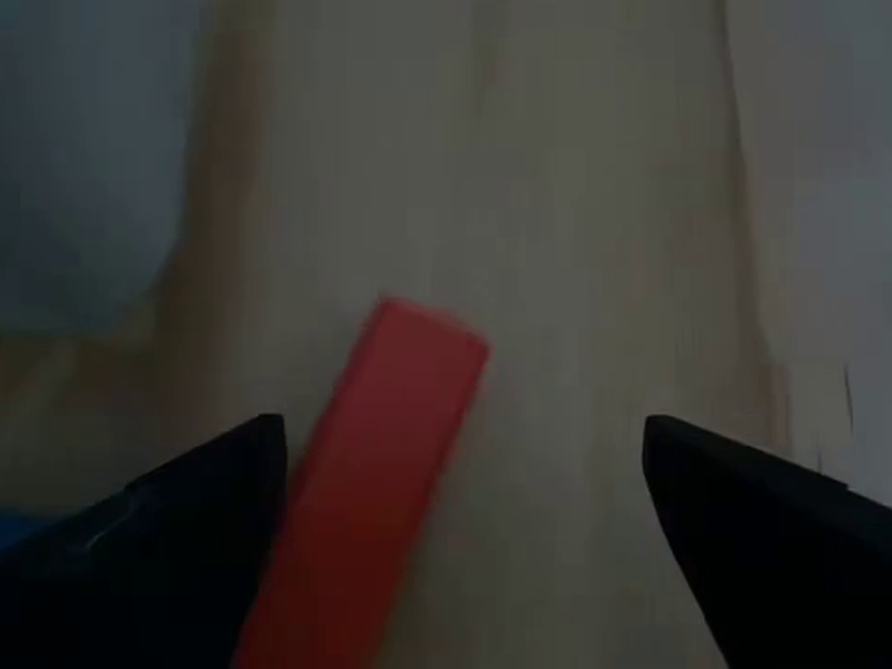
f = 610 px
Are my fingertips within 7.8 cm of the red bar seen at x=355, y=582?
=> Yes.
